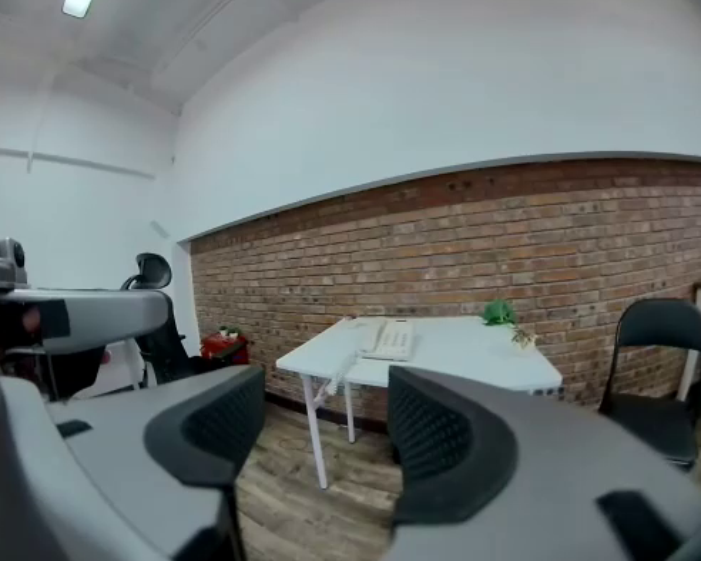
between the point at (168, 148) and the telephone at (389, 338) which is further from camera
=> Looks like the point at (168, 148).
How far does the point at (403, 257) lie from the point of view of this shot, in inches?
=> About 41.5in.
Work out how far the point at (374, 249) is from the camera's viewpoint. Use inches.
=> 43.6in, roughly.
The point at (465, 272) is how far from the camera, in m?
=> The camera is 0.954m from the point at (465, 272).
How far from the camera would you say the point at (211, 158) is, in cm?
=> Looks like 137.6cm.
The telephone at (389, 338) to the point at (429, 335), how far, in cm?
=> Around 20.2cm.
